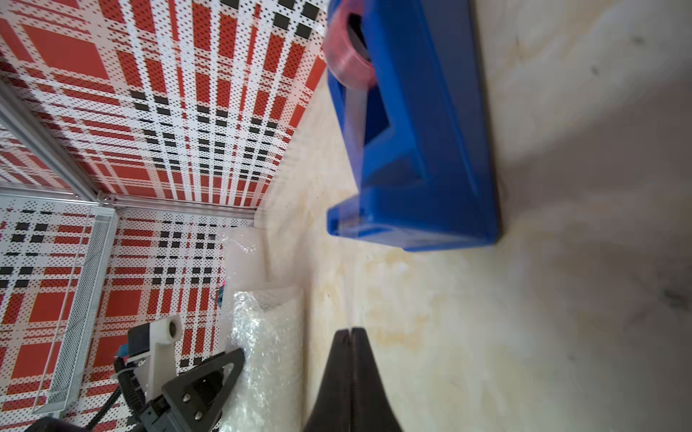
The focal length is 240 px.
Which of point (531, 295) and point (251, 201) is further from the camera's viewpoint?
point (251, 201)

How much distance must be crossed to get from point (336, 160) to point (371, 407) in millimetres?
258

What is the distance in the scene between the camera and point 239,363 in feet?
0.930

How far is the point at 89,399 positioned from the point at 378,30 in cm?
100.6

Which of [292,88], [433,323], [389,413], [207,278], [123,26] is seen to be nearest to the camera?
[389,413]

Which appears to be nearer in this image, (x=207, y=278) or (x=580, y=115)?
(x=580, y=115)

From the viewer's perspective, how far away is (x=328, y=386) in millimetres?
70

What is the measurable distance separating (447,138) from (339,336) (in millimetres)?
88

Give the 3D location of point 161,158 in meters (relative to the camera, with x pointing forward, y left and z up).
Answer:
(0.617, 0.477, 0.129)

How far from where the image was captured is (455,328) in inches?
5.20

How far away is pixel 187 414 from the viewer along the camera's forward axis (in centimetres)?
25.0

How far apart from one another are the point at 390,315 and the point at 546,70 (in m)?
0.159

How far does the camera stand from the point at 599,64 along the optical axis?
0.293 feet

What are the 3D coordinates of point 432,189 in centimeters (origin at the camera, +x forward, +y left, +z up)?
(9.9, -3.4, 0.9)

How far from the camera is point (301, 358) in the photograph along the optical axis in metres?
0.314

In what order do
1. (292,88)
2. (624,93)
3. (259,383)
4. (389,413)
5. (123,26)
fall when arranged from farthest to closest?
(292,88)
(123,26)
(259,383)
(624,93)
(389,413)

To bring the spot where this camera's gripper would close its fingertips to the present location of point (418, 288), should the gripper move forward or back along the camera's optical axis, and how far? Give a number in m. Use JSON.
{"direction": "forward", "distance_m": 0.063}

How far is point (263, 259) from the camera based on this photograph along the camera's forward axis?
24.16 inches

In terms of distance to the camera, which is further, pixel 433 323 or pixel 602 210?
pixel 433 323

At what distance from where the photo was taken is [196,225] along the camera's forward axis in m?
0.861

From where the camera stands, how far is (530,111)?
107 millimetres

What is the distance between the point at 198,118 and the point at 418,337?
0.574 metres

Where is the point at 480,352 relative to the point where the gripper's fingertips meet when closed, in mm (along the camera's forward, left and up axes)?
(24, -65, -14)

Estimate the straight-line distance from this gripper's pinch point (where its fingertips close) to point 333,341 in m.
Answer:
0.009

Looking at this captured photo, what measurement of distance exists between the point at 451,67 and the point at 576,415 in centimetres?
13.7

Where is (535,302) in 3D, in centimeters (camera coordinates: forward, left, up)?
(10.1, -7.8, -3.5)

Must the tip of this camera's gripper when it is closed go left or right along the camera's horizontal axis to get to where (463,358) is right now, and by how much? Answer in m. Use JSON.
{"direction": "right", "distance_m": 0.060}
